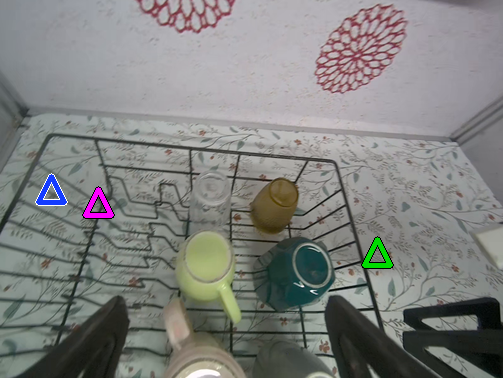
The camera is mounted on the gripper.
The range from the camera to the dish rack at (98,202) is 358 millimeters.
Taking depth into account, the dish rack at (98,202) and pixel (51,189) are 90 millimeters apart.
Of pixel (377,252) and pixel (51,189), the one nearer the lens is pixel (51,189).
